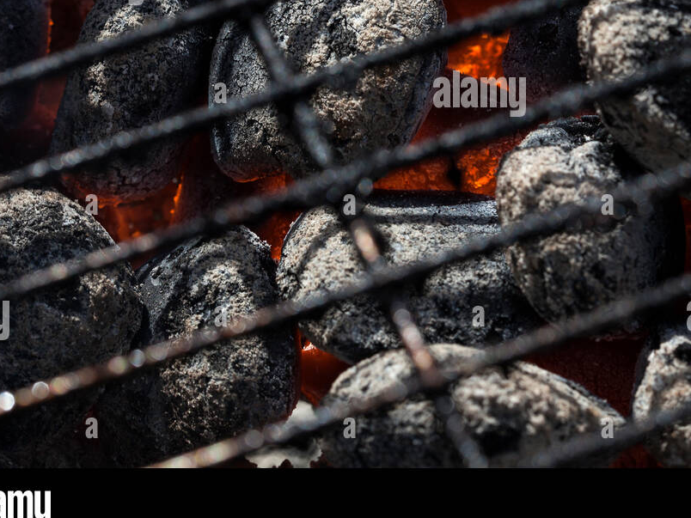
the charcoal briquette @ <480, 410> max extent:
6.0 centimeters
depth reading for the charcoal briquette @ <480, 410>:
30.3 centimeters
